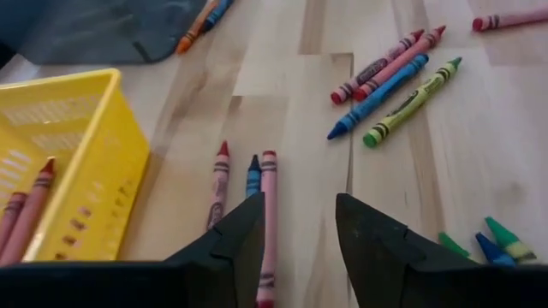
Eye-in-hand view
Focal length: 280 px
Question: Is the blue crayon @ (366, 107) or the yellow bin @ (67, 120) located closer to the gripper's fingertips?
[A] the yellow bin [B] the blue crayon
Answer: [B]

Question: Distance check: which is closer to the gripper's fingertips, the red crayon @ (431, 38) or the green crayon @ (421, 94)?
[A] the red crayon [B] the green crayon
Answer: [B]

